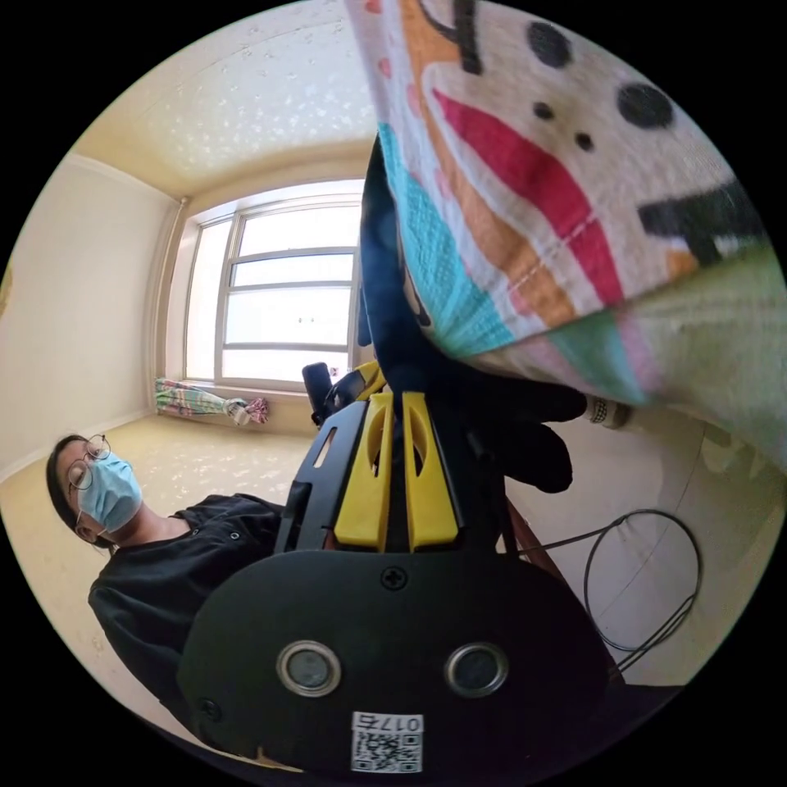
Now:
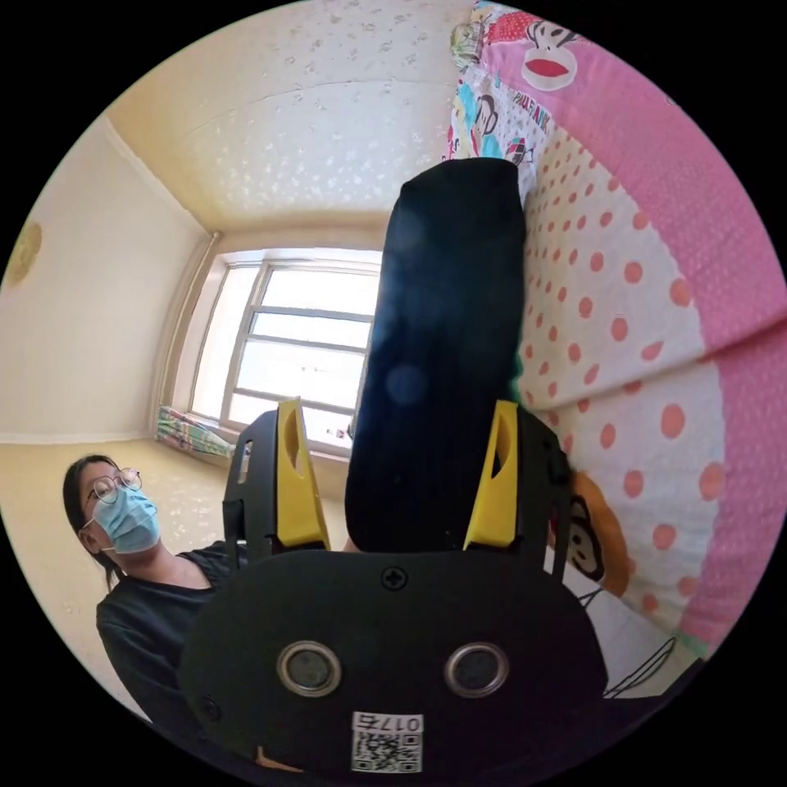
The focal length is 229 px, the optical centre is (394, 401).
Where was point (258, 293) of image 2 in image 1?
[234, 245]
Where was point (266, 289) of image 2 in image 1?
[241, 240]
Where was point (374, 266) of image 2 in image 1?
[350, 196]
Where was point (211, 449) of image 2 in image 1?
[208, 409]
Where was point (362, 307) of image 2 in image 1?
[343, 239]
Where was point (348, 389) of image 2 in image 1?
[337, 326]
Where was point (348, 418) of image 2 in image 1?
[342, 355]
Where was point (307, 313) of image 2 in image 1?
[286, 255]
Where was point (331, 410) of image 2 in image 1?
[323, 349]
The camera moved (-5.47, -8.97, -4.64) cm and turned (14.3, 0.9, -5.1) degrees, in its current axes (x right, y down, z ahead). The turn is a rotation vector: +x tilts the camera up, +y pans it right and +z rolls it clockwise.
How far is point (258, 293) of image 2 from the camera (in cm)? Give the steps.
In image 1: (234, 245)
Lens distortion: too large to triangulate
Depth by eye: about 179.5 cm
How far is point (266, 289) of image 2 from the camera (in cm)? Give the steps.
In image 1: (241, 240)
Lens distortion: too large to triangulate
Depth by eye: about 181.3 cm
